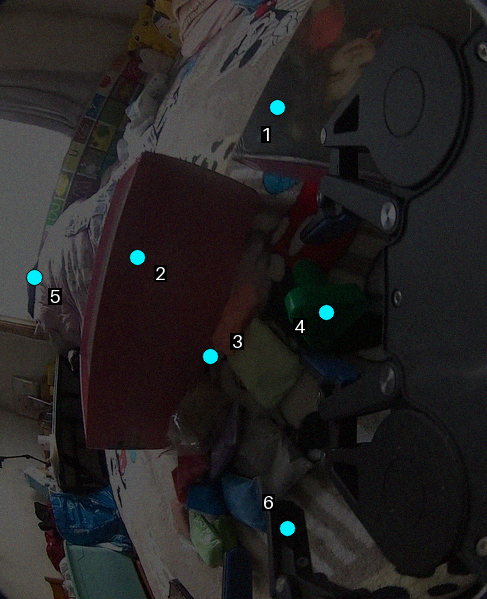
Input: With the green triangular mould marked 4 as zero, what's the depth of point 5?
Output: 107.9 centimeters.
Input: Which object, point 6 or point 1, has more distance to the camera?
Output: Point 1.
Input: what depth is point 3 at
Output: 24.8 centimeters.
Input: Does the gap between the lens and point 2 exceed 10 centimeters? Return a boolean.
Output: True
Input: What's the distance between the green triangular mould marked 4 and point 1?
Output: 16.4 centimeters.
